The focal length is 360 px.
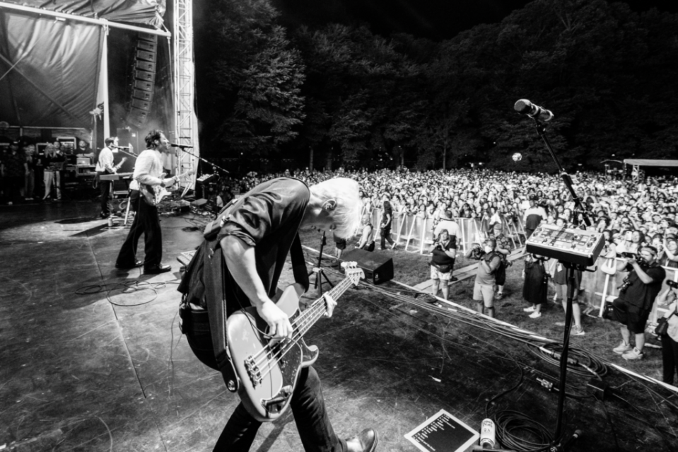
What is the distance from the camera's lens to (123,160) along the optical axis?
8.00m

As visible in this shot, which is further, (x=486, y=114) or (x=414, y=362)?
(x=486, y=114)

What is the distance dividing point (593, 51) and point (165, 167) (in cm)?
3822

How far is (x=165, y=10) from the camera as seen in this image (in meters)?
11.5

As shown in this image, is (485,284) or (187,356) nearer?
(187,356)

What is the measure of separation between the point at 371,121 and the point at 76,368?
3278cm

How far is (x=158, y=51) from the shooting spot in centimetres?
1211

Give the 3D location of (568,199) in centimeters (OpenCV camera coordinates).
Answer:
(948, -108, 1488)

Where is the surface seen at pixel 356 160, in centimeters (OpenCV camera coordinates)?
(162, -604, 3312)

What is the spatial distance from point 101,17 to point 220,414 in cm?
1212

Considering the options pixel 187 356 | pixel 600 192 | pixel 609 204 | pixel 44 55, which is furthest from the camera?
pixel 600 192

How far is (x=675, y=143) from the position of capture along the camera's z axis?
31.4 metres

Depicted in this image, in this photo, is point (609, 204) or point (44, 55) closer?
point (44, 55)

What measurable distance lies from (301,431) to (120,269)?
397cm

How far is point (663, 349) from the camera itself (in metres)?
3.71

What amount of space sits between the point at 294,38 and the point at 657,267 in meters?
30.9

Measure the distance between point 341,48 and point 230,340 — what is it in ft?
111

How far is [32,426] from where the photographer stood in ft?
6.48

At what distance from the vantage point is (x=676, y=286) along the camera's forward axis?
11.6 feet

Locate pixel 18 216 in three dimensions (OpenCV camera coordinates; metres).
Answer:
(-6.62, -0.19, 7.45)

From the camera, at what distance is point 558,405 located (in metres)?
2.00

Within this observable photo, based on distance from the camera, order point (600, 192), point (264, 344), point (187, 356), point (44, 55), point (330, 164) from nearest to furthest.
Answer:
point (264, 344) → point (187, 356) → point (44, 55) → point (600, 192) → point (330, 164)

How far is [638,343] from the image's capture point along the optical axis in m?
4.61
